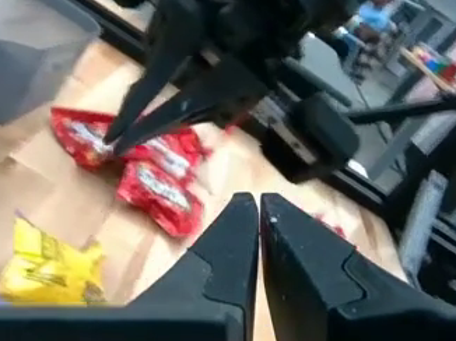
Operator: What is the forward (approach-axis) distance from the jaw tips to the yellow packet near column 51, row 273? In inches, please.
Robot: Roughly 4.3 in.
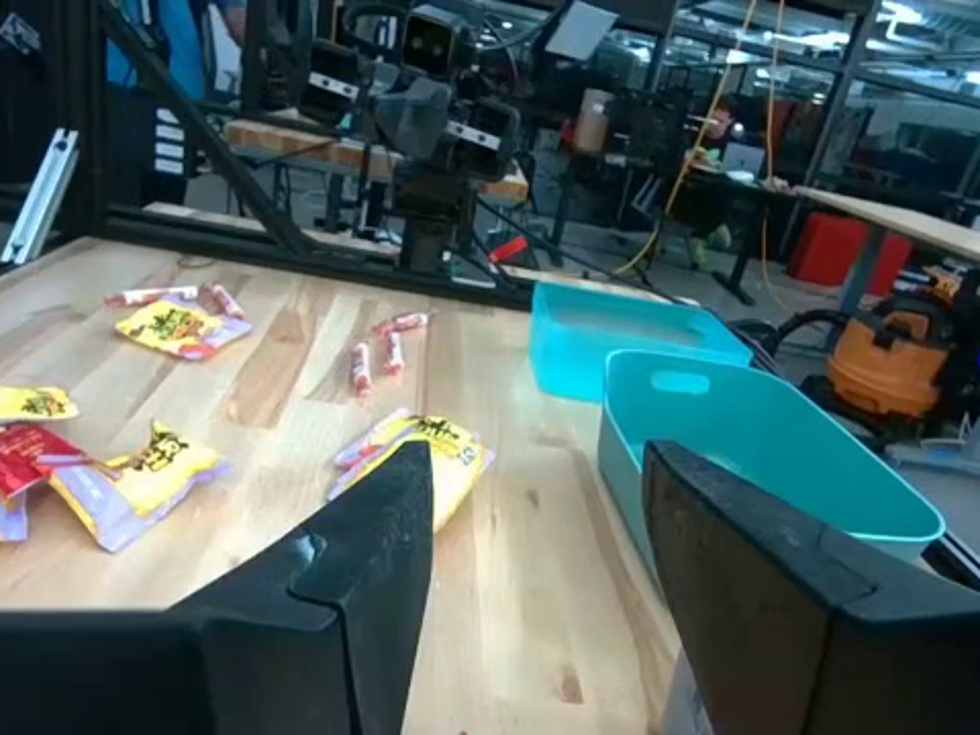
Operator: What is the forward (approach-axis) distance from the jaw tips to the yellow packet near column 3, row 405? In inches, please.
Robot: Roughly 9.7 in.
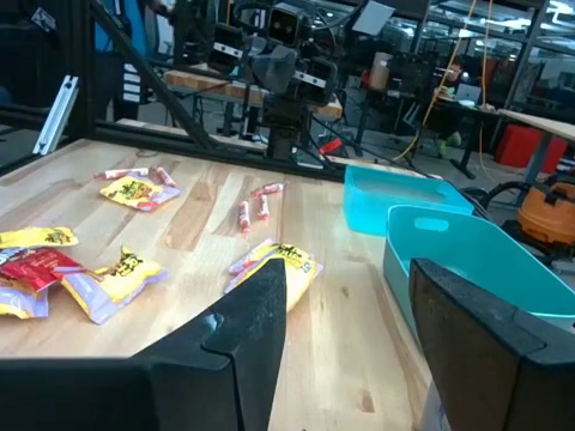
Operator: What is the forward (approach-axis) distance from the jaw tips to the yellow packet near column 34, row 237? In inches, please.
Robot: Roughly 9.7 in.
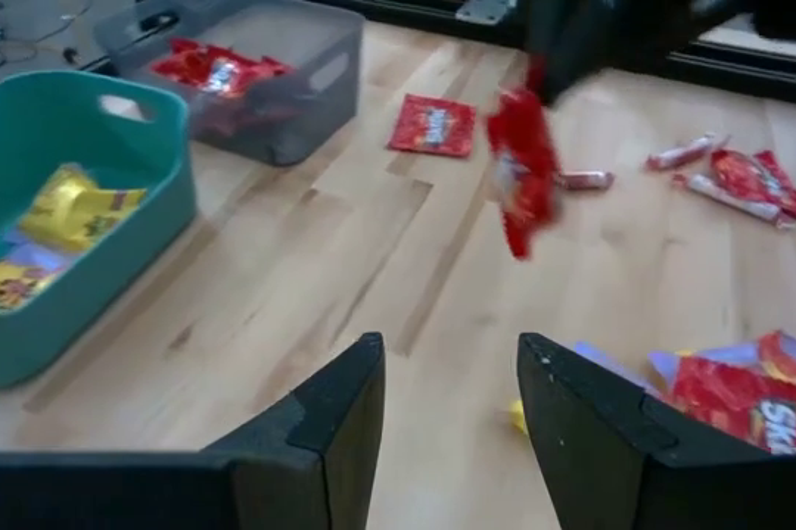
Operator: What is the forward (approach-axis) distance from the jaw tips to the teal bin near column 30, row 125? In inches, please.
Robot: Roughly 9.9 in.
